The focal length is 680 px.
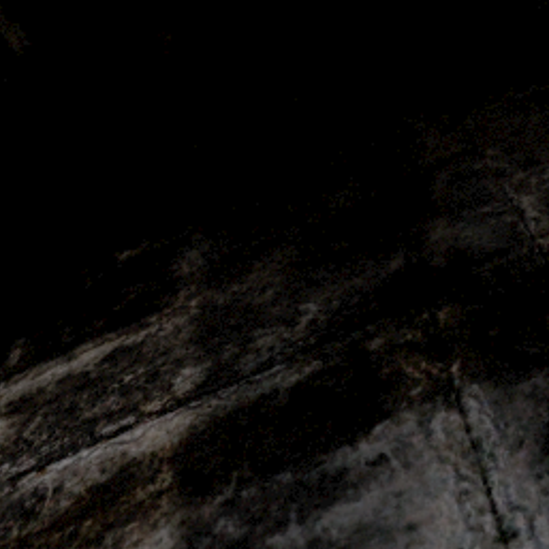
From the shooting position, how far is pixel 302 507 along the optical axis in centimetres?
264

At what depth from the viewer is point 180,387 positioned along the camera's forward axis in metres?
3.68

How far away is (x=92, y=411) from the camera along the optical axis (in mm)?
3915

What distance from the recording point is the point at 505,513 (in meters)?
2.15

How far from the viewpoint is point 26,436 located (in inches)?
159

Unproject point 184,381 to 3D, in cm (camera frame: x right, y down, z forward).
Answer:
(-43, 58, 371)

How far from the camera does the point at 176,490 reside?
3.09m

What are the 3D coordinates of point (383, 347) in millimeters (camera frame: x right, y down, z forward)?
(519, 347, 3128)

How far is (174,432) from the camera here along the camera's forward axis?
11.2 feet

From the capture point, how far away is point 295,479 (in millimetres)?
2774

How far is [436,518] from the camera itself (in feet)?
7.48

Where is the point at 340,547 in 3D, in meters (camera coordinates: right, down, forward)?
(0.25, 1.00, 2.40)
